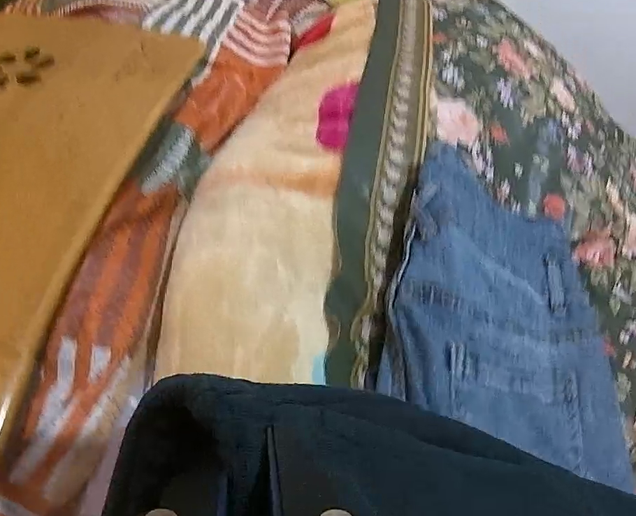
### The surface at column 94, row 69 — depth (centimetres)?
32.8 cm

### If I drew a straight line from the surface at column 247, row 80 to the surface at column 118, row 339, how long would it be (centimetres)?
36.9 cm

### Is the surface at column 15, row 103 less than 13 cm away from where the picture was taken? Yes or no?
no

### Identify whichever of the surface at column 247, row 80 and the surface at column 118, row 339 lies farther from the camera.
the surface at column 247, row 80

